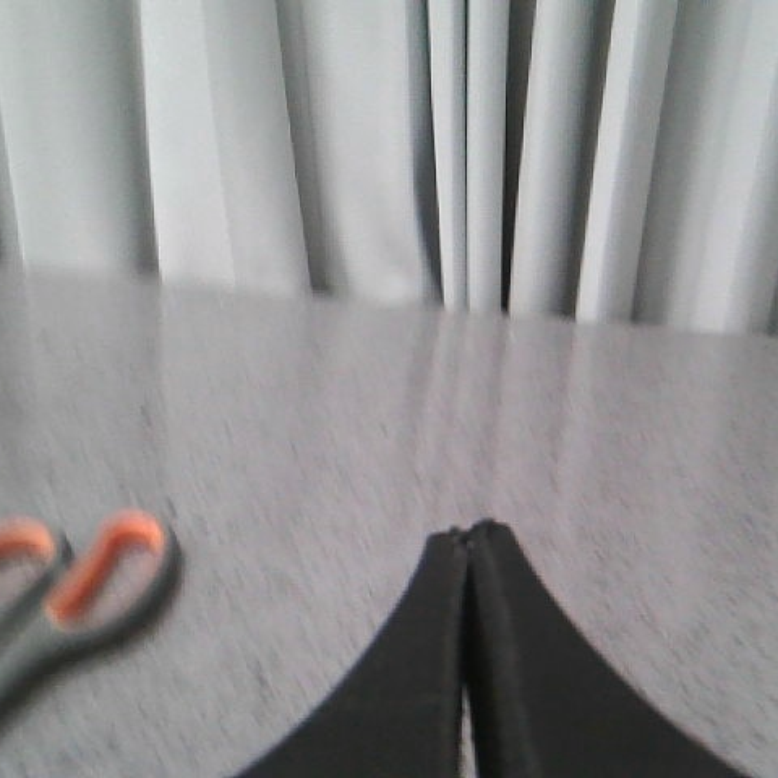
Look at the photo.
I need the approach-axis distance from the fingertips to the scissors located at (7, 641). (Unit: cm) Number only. 10.8
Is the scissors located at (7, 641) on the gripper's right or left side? left
